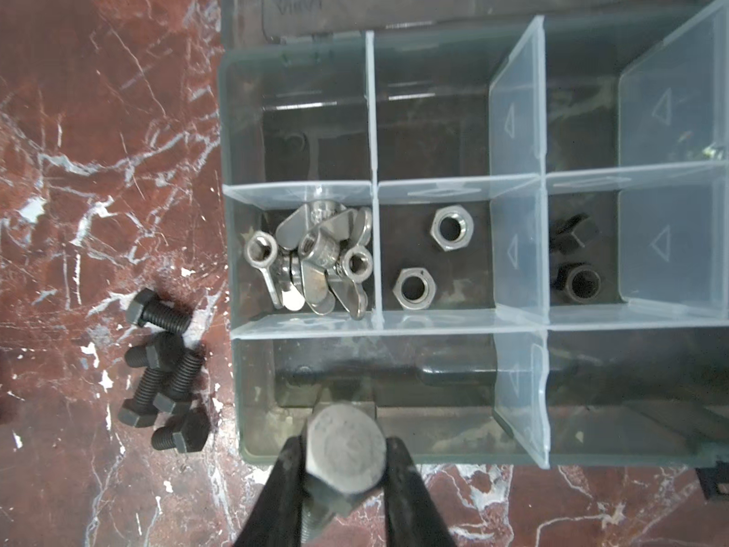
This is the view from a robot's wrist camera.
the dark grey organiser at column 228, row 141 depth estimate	152 millimetres
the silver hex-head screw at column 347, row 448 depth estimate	82 millimetres
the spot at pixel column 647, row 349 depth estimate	201 millimetres
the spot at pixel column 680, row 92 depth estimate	156 millimetres
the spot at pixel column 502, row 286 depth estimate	184 millimetres
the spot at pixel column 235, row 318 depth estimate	152 millimetres
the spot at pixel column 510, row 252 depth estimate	173 millimetres
